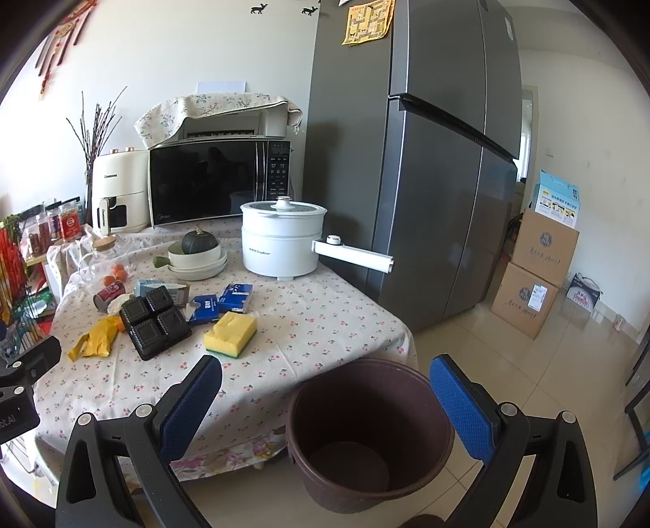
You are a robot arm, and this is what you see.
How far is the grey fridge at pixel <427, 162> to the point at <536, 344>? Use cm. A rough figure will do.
107 cm
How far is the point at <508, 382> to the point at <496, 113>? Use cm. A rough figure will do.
104 cm
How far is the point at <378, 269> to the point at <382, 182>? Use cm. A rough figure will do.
25 cm
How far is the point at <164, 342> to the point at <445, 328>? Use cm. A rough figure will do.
103 cm
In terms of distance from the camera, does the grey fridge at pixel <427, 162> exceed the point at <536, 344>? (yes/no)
no
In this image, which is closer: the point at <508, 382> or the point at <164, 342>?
the point at <164, 342>
